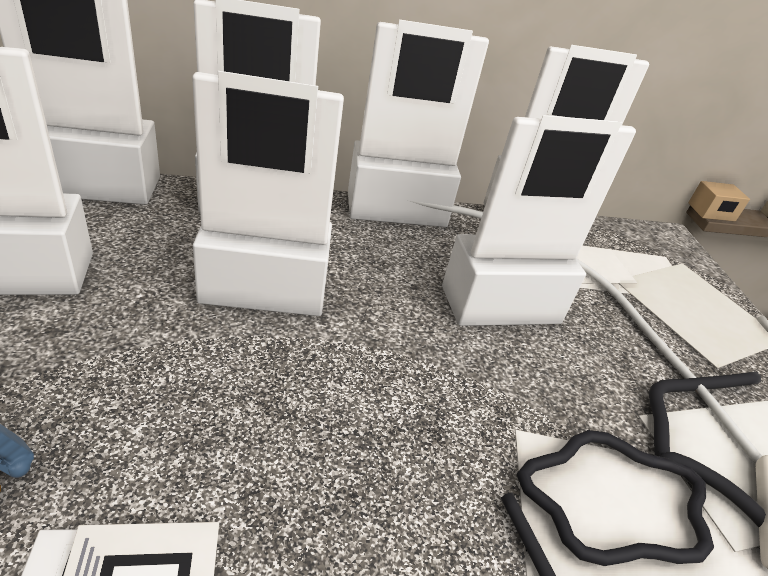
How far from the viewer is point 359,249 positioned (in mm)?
1115

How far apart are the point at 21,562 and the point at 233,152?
21.62 inches

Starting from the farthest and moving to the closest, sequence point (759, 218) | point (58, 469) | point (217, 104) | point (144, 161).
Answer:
point (759, 218) > point (144, 161) > point (217, 104) > point (58, 469)

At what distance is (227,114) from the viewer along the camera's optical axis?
74.8cm

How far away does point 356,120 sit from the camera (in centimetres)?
165.6

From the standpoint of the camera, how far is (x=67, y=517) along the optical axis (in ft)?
2.060

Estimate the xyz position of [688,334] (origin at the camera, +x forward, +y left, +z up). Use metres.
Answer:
(1.064, -0.586, -0.090)

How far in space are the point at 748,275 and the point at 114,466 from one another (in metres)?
2.368

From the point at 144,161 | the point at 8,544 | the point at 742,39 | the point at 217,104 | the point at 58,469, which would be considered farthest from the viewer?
the point at 742,39

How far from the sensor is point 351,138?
1.691 meters

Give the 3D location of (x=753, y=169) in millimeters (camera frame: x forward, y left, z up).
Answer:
(1887, -1262, 405)

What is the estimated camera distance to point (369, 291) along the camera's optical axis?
1019 millimetres

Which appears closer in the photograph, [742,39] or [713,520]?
[713,520]

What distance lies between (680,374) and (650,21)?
108.0cm

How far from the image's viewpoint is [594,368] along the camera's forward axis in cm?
95.7

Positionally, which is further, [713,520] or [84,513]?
[713,520]

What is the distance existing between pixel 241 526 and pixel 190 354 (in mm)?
288

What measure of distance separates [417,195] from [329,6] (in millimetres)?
647

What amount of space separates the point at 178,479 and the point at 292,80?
0.696 m

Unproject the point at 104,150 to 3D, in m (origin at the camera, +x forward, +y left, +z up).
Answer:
(1.032, 0.522, 0.257)

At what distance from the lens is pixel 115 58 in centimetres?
96.6

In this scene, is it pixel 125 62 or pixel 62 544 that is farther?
pixel 125 62

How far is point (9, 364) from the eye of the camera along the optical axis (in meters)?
0.773
